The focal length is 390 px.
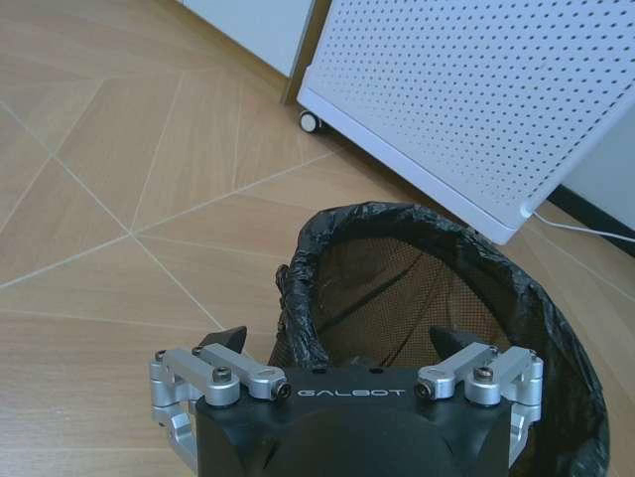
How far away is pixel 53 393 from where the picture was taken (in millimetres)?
389

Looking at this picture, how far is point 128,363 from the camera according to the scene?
43.4 cm

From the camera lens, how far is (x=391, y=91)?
0.775m

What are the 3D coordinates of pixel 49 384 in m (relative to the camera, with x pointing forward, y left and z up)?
(0.393, 0.274, -0.142)

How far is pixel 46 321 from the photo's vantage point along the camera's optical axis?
434 mm

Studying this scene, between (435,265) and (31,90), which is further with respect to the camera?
(31,90)

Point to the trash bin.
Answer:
(416, 287)

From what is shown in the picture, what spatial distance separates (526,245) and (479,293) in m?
0.649

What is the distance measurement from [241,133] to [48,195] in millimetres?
405

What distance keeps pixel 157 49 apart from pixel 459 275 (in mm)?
975

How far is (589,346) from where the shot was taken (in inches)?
29.02

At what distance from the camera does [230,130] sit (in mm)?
846

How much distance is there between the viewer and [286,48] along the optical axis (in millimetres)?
919

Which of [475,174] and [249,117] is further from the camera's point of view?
[249,117]

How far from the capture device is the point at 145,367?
0.438m

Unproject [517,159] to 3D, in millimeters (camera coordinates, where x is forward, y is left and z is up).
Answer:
(687, -351, 150)

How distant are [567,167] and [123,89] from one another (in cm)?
86.5

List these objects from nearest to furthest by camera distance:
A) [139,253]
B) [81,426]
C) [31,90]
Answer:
1. [81,426]
2. [139,253]
3. [31,90]
